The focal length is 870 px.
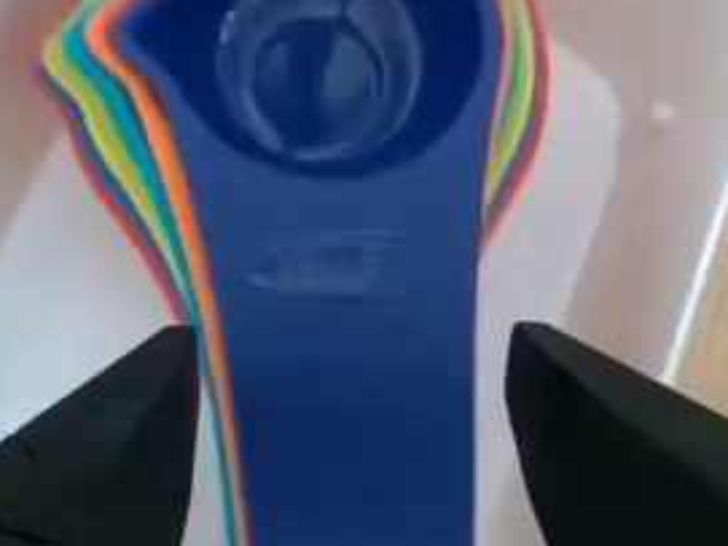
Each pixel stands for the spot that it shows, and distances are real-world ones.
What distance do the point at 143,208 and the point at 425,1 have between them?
54 mm

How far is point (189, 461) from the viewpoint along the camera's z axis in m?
0.10

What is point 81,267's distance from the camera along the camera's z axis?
0.639ft

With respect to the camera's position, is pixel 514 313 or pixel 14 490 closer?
pixel 14 490

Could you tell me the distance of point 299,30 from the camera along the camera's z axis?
5.32 inches

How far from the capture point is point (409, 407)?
0.12m

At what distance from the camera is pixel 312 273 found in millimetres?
121

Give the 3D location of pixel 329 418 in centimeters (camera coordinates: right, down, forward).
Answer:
(-0.5, 2.0, 12.1)

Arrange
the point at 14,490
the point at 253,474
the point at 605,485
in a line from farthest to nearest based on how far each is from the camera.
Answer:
the point at 253,474 → the point at 605,485 → the point at 14,490

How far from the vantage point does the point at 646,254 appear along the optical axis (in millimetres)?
213

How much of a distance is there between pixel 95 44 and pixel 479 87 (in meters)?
0.06

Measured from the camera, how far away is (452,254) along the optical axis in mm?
124

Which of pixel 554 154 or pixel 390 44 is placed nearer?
pixel 390 44

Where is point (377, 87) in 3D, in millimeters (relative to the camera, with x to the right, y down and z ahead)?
(2, -29, 135)

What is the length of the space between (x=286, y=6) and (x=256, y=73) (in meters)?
0.01

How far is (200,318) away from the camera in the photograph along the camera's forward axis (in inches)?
4.81

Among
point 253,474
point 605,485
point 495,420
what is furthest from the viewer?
point 495,420

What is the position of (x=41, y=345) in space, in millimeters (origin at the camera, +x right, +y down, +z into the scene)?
(-72, 16, 190)

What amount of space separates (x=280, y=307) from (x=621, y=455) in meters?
0.05

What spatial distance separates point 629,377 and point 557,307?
4.56 inches

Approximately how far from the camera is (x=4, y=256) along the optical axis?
19.3cm

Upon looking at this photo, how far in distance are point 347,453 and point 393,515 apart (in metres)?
0.01

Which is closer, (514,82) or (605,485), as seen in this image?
(605,485)
